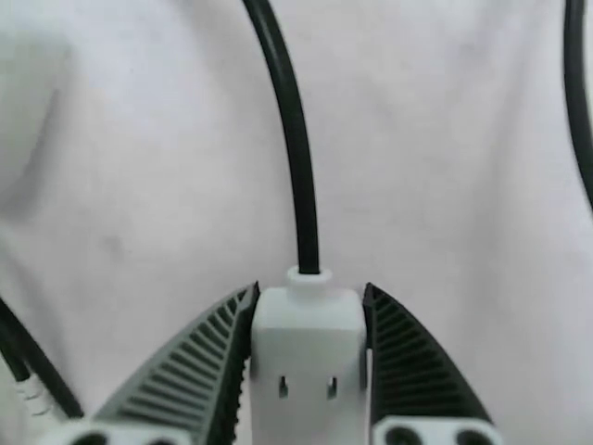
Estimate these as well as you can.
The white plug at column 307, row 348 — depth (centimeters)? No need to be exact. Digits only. 10
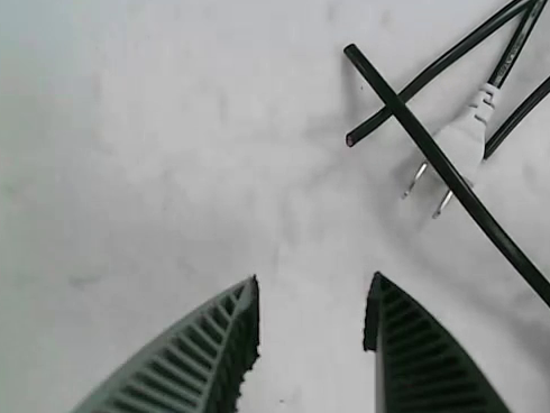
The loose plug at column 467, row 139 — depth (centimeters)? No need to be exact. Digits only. 17
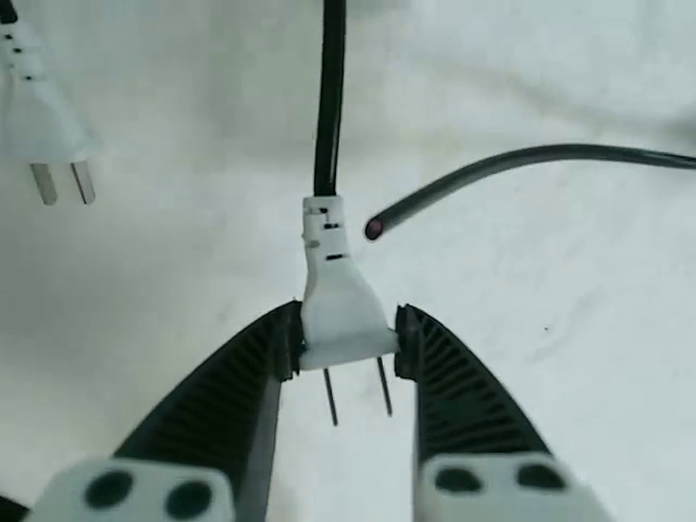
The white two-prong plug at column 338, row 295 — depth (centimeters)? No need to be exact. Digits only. 13
